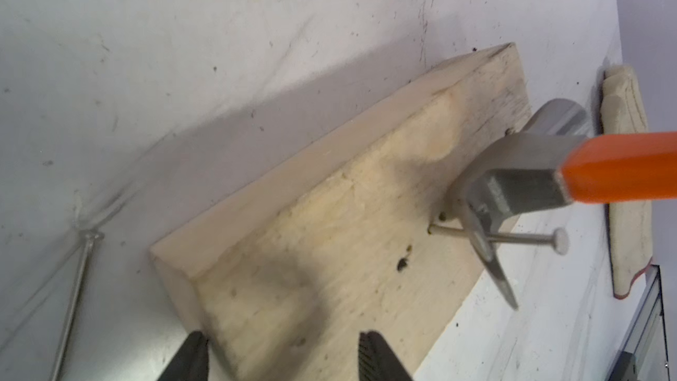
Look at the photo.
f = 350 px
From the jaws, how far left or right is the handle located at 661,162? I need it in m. 0.113m to the right
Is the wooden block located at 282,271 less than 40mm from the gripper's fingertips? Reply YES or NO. YES
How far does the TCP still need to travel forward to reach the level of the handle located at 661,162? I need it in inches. 1.3in
